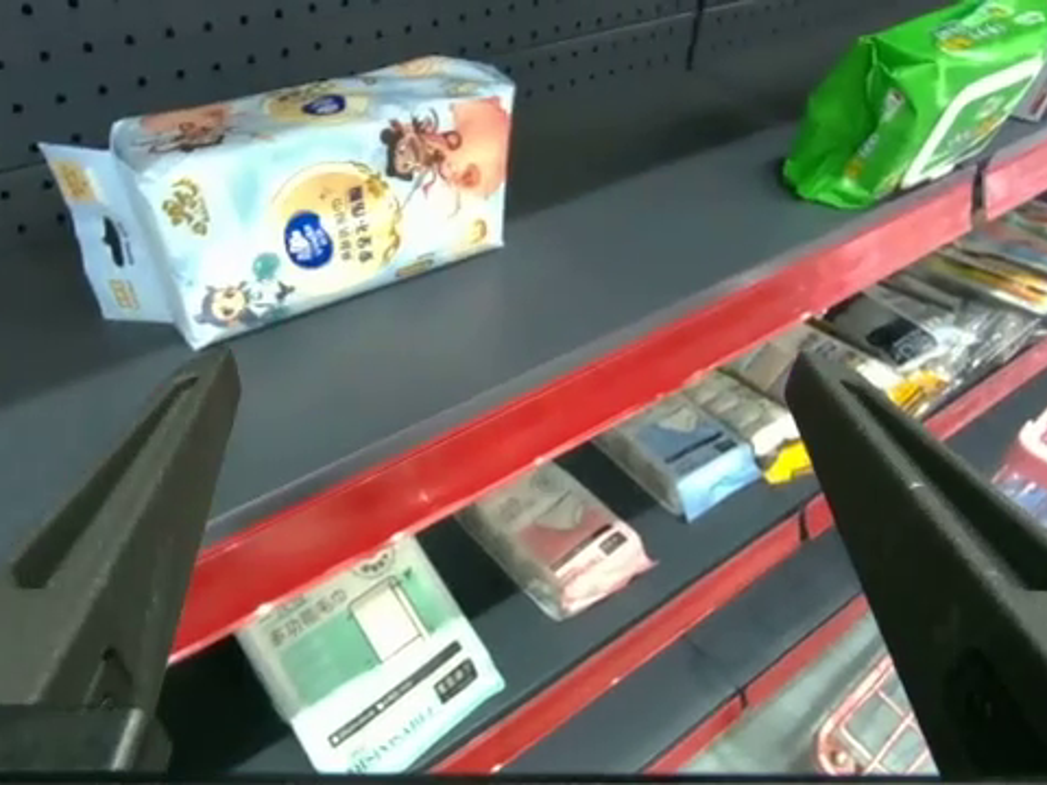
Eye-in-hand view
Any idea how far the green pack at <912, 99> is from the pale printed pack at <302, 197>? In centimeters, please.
38.5
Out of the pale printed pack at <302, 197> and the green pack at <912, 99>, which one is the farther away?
green pack
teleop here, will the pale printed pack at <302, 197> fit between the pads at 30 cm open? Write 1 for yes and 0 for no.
1
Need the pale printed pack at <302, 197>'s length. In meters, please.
0.259
